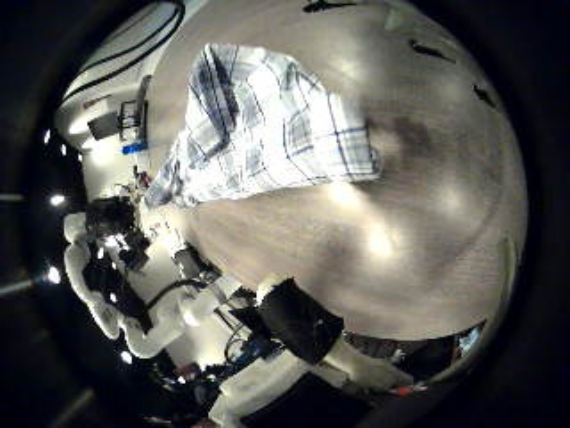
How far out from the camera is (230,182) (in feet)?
0.622

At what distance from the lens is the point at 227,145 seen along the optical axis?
0.176 metres

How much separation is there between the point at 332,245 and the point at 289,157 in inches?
5.00

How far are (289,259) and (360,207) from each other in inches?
5.88

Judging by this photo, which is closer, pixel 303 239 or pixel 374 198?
pixel 374 198

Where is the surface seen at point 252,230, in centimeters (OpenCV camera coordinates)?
(-5.6, 4.0, 25.9)

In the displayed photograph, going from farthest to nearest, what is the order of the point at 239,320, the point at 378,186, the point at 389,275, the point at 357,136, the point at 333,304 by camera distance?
the point at 239,320 → the point at 333,304 → the point at 389,275 → the point at 378,186 → the point at 357,136

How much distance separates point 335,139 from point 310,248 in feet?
0.511

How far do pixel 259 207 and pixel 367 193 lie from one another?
16.2 centimetres

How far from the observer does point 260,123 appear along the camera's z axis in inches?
5.74

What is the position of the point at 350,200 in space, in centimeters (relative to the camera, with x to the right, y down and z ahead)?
(7.8, -1.1, 14.0)

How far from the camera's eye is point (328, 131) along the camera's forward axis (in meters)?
0.082

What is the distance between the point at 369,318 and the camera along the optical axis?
177mm

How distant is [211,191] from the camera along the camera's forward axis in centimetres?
22.8

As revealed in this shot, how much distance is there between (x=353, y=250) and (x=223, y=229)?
292 mm

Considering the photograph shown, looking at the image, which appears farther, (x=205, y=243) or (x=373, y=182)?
(x=205, y=243)

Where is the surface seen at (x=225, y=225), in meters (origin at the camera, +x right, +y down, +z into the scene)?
(-0.134, 0.037, 0.312)

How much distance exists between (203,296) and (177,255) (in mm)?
1350

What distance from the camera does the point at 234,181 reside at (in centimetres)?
18.4

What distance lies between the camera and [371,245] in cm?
14.2

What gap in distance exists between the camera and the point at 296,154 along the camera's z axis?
0.109 m

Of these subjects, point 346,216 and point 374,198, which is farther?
point 346,216

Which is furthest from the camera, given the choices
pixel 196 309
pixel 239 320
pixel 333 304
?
pixel 239 320
